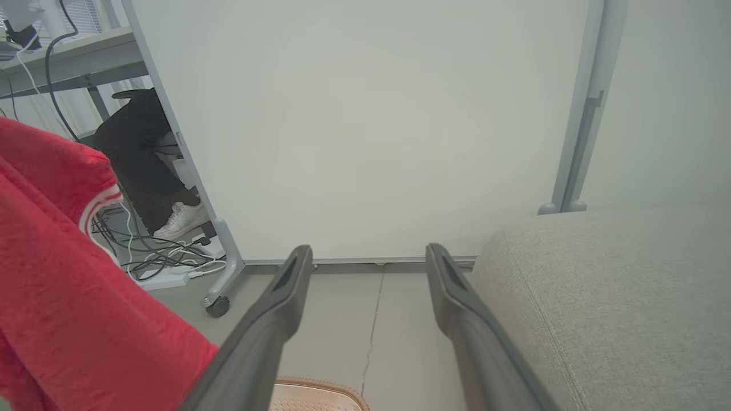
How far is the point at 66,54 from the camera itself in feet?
2.434

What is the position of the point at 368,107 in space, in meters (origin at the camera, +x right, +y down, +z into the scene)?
(0.008, -0.294, 0.675)

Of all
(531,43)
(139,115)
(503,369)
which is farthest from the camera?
(139,115)

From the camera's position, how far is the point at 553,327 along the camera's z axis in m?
0.300

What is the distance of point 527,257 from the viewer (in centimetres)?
40.2

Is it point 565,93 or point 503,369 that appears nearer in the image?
point 503,369

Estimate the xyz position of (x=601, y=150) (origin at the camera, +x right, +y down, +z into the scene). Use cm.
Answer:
(57.5, -18.9, 66.4)

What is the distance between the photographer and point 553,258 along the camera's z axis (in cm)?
37.7

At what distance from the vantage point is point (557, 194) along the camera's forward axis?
0.734 m

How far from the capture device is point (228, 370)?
0.061 meters

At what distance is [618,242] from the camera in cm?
36.9

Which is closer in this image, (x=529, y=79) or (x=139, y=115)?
(x=529, y=79)

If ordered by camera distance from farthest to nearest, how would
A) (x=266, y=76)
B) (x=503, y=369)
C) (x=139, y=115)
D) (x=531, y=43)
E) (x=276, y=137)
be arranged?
(x=139, y=115) → (x=276, y=137) → (x=266, y=76) → (x=531, y=43) → (x=503, y=369)

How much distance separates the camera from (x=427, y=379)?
2.051 feet

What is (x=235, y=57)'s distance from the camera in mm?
649

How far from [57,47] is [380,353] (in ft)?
3.925

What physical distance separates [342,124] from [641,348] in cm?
66.7

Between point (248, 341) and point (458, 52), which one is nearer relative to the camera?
point (248, 341)

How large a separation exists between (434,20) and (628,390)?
67.0 cm

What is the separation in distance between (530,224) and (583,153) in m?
0.372

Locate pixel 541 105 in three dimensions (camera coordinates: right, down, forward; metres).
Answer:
(0.404, -0.282, 0.631)

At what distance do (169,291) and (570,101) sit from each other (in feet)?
4.442

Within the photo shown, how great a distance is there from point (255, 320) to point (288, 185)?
774 millimetres
